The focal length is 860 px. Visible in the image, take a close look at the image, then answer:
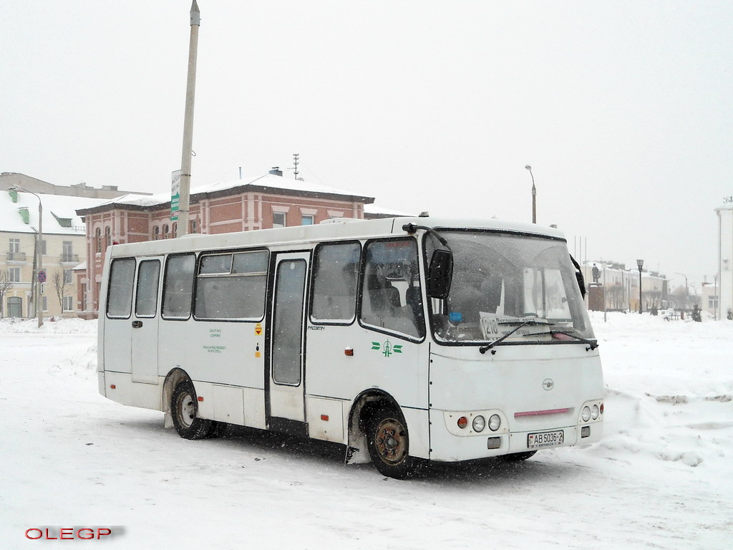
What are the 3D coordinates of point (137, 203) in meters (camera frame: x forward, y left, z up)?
(65.81, 17.49, 5.43)

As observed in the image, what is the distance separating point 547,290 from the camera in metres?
9.73

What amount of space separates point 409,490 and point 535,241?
3.16m

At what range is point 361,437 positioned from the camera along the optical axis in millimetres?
10070

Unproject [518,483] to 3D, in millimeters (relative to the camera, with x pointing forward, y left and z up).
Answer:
(9523, -1678, -2294)

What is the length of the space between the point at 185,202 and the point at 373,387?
9145mm

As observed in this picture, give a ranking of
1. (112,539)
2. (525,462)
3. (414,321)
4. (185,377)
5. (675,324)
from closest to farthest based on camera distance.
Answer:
(112,539) → (414,321) → (525,462) → (185,377) → (675,324)

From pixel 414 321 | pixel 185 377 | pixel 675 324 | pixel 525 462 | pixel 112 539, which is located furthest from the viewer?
pixel 675 324

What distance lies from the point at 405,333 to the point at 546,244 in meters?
2.10

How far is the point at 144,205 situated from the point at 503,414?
6042 cm

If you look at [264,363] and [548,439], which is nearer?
[548,439]

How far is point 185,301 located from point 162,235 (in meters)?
53.0

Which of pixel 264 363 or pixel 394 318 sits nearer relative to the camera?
pixel 394 318

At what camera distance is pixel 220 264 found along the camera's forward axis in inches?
497

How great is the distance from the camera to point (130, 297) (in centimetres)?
1462

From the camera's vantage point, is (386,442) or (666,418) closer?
(386,442)

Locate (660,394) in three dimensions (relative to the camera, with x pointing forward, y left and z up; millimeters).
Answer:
(12172, -4143, -1681)

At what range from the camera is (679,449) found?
10.4 metres

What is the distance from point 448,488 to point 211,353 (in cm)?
466

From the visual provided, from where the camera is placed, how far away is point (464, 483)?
9594 mm

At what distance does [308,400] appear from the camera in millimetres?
10633

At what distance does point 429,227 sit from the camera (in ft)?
30.5

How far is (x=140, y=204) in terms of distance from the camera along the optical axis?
2598 inches
